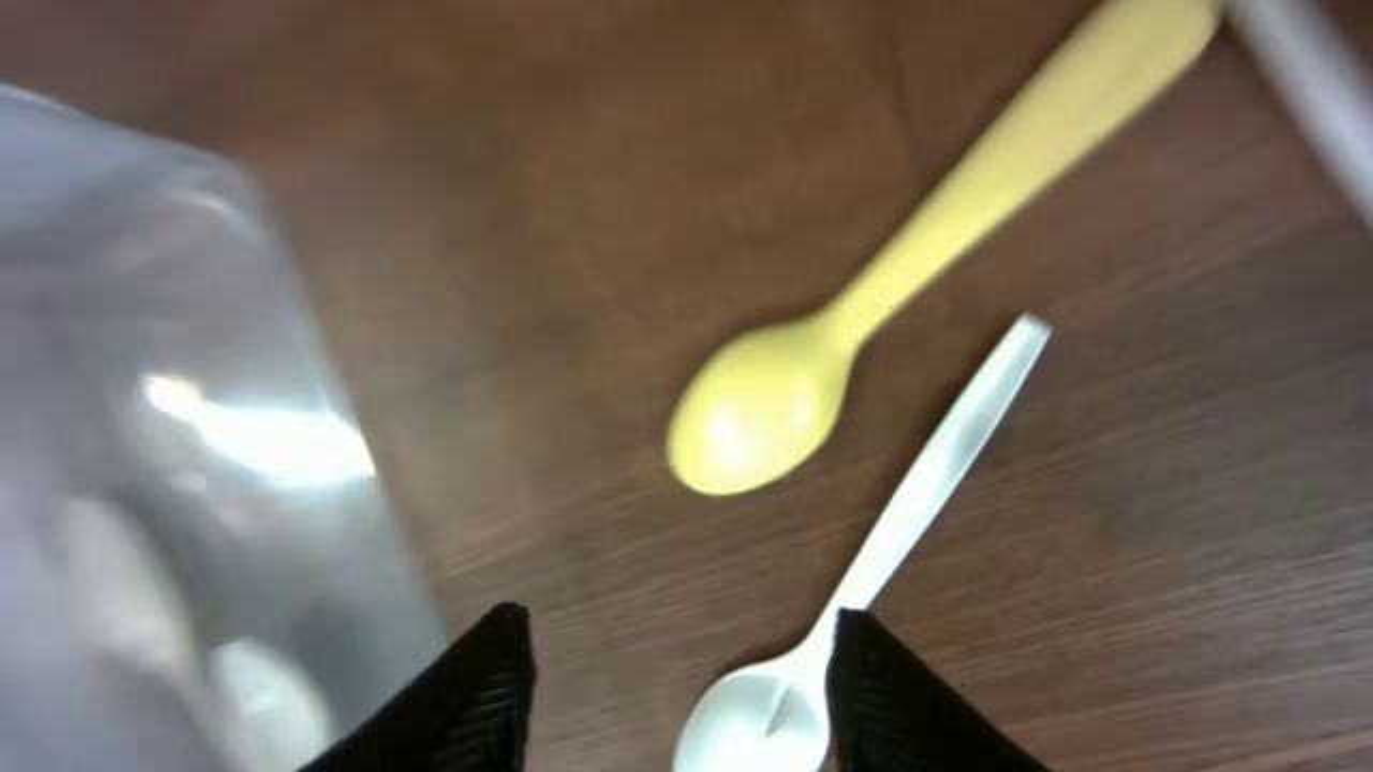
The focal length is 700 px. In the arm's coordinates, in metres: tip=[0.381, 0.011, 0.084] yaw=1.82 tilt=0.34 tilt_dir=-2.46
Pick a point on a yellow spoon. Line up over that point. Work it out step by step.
Yellow spoon: at (756, 417)
Going straight down, the gripper lands at: (728, 482)
Error right in the image ≈ 0.007 m
Error up in the image ≈ 0.018 m
Image right, in the arm's axes = (cos(yaw), sin(yaw)) = (cos(1.82), sin(1.82)) = (-0.247, 0.969)
Image up, in the arm's axes = (-sin(yaw), cos(yaw)) = (-0.969, -0.247)
Move = error right × image right + error up × image up = 0.007 × (-0.247, 0.969) + 0.018 × (-0.969, -0.247) = (-0.019, 0.002) m
Goal = tip + move = (0.381, 0.011) + (-0.019, 0.002) = (0.362, 0.013) m
Length of the move = √((-0.019)² + 0.002²) = 0.019 m
Lined up already (within 0.02 m)? 0.019 < 0.02, so yes
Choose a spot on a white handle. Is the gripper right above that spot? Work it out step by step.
White handle: at (955, 442)
Going straight down, the gripper lands at: (728, 482)
Error right in the image ≈ 0.056 m
Error up in the image ≈ 0.010 m
Image right, in the arm's axes = (cos(yaw), sin(yaw)) = (cos(1.82), sin(1.82)) = (-0.247, 0.969)
Image up, in the arm's axes = (-sin(yaw), cos(yaw)) = (-0.969, -0.247)
Move = error right × image right + error up × image up = 0.056 × (-0.247, 0.969) + 0.010 × (-0.969, -0.247) = (-0.024, 0.052) m
Goal = tip + move = (0.381, 0.011) + (-0.024, 0.052) = (0.357, 0.063) m
Length of the move = √((-0.024)² + 0.052²) = 0.057 m
Lined up (within 0.02 m)? 0.057 ≥ 0.02, so no
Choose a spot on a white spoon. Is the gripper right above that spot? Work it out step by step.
White spoon: at (756, 728)
Going straight down, the gripper lands at: (728, 482)
Error right in the image ≈ 0.008 m
Error up in the image ≈ -0.073 m
Image right, in the arm's axes = (cos(yaw), sin(yaw)) = (cos(1.82), sin(1.82)) = (-0.247, 0.969)
Image up, in the arm's axes = (-sin(yaw), cos(yaw)) = (-0.969, -0.247)
Move = error right × image right + error up × image up = 0.008 × (-0.247, 0.969) + (-0.073) × (-0.969, -0.247) = (0.069, 0.026) m
Goal = tip + move = (0.381, 0.011) + (0.069, 0.026) = (0.450, 0.037) m
Length of the move = √(0.069² + 0.026²) = 0.074 m
Lined up (within 0.02 m)? 0.074 ≥ 0.02, so no
